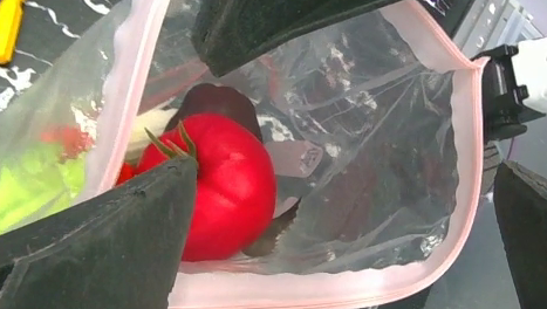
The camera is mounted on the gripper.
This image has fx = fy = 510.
which is deeper the surface at (395, 123) or the surface at (177, 208)
the surface at (395, 123)
Compute the depth of the surface at (148, 299) in camera coordinates. Round it.
0.12 m
The surface at (520, 206) or the surface at (445, 86): which one is farther away from the camera?
the surface at (445, 86)
Give the depth of the surface at (490, 155) relative to the camera. Round it.
0.62 m
